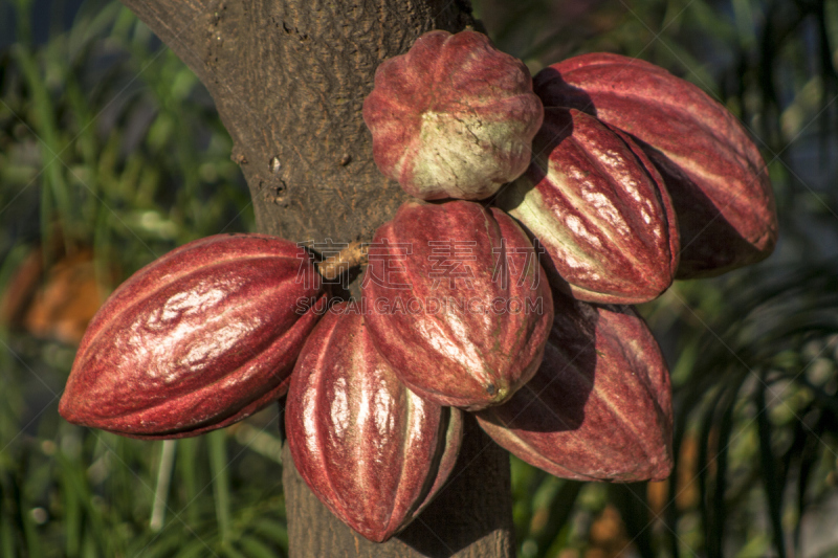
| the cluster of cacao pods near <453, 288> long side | 40.6 centimeters. |
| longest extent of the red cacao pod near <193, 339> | 16.1 centimeters. |
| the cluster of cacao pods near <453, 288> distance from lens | 50.2 centimeters. |
